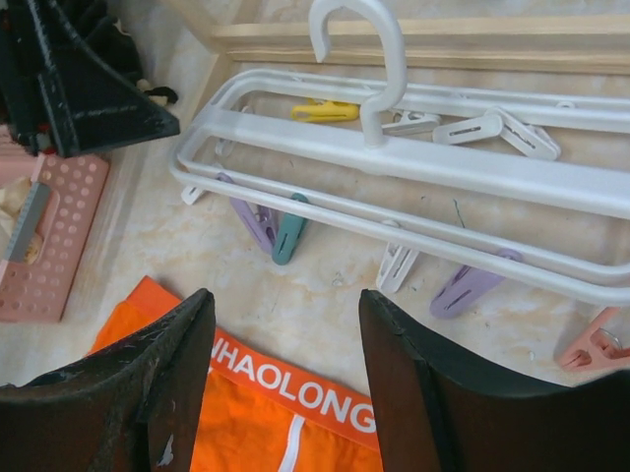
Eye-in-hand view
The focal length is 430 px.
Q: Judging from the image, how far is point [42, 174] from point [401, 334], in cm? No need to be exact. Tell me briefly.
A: Straight line: 43 cm.
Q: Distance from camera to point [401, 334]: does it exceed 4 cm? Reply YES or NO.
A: YES
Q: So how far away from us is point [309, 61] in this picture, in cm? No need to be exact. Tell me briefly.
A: The depth is 40 cm.
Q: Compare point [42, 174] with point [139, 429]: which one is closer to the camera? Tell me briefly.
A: Point [139, 429].
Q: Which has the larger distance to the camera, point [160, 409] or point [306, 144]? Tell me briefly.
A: Point [306, 144] is more distant.
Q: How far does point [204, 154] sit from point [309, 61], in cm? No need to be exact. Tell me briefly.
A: They're about 14 cm apart.
